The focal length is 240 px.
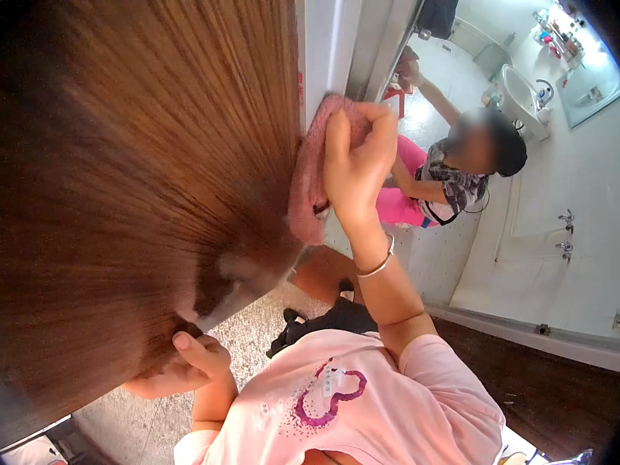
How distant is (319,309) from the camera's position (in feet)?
4.735

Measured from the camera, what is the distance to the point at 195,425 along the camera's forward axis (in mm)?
282

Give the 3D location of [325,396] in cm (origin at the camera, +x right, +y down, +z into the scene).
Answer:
(1.9, 18.2, 22.1)

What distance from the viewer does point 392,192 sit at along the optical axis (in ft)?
3.917

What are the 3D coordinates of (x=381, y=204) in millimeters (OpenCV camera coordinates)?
(393, -156, 1272)

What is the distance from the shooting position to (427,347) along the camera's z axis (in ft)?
0.771

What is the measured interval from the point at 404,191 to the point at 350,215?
1.037 metres

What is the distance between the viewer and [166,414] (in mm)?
1271

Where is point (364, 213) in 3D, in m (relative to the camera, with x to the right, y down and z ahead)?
(0.055, -0.020, 0.239)

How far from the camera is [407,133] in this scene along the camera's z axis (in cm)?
162.7

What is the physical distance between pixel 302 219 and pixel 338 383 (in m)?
0.200

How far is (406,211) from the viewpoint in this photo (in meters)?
1.237

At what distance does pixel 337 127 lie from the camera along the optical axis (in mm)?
196

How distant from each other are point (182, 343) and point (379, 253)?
0.736 ft

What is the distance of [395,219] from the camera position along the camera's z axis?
4.317 ft
